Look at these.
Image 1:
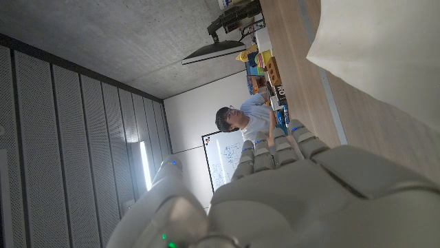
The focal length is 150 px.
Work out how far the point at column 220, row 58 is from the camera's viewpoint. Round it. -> 1.9 meters
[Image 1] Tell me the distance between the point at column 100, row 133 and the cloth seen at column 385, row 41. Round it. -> 1.8 meters
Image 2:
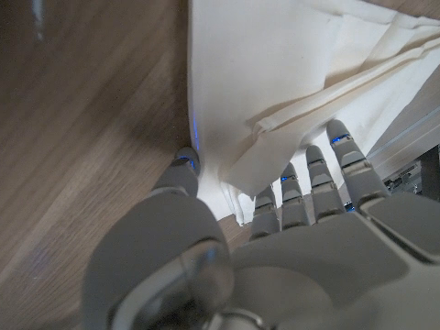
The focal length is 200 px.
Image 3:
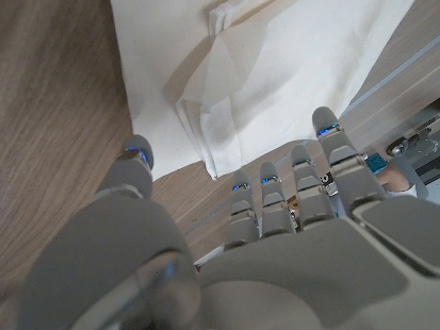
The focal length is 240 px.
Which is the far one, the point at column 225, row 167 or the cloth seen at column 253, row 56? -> the point at column 225, row 167
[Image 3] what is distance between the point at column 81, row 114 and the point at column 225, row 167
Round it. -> 0.2 meters
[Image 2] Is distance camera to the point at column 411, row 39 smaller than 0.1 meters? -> no
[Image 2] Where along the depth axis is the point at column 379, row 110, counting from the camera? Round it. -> 0.2 meters
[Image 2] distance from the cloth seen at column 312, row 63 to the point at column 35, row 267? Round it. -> 0.3 meters
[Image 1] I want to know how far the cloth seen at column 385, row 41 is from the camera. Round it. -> 0.1 meters
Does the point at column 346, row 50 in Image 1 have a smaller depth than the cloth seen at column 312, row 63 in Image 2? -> no
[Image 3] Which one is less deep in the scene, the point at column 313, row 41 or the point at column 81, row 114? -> the point at column 81, row 114
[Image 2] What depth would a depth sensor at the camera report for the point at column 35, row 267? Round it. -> 0.2 meters
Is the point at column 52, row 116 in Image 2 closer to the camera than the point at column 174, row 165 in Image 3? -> yes
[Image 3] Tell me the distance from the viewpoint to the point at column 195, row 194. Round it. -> 0.4 meters
